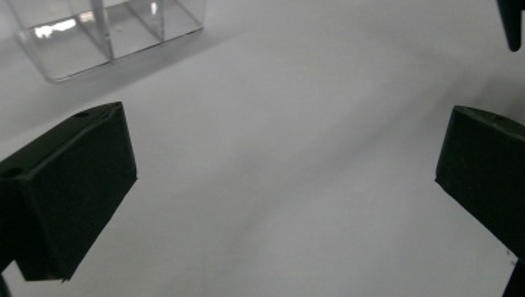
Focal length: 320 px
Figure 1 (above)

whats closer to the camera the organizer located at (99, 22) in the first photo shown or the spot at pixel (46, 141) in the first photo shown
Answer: The spot at pixel (46, 141) in the first photo shown.
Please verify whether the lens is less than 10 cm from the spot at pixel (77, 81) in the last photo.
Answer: Nope.
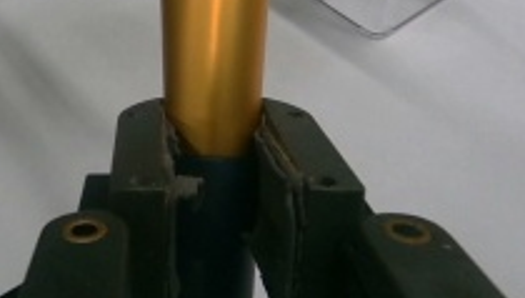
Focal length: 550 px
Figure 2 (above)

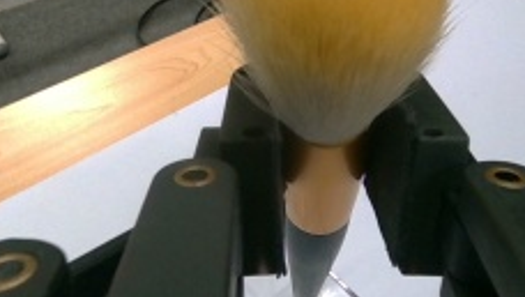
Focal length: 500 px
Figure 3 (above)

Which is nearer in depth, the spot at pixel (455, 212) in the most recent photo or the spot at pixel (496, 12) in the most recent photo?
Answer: The spot at pixel (455, 212) in the most recent photo.
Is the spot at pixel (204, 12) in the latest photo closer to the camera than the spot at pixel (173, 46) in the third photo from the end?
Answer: Nope.
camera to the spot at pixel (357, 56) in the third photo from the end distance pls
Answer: Around 30.1 cm.
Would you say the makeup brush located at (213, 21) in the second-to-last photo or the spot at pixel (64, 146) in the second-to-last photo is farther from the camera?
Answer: The spot at pixel (64, 146) in the second-to-last photo.
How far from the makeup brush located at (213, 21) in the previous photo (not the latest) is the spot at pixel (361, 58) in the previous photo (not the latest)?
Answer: Around 21.2 cm.
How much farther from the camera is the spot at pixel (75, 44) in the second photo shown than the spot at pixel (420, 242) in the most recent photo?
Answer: 20.1 cm.
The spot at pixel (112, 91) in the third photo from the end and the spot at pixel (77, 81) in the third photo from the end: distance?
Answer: Around 2.4 cm.
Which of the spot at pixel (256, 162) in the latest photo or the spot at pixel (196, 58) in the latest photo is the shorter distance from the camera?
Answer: The spot at pixel (256, 162) in the latest photo.
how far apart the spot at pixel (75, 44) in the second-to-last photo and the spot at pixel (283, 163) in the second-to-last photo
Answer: Around 24.6 cm.
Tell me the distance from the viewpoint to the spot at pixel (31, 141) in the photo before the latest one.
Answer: Around 25.2 cm.
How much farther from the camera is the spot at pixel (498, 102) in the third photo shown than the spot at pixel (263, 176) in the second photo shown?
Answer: 31.1 cm.
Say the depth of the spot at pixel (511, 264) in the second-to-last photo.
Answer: Around 22.2 cm.
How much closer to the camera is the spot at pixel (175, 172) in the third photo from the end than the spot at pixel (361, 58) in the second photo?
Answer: 8.9 cm.
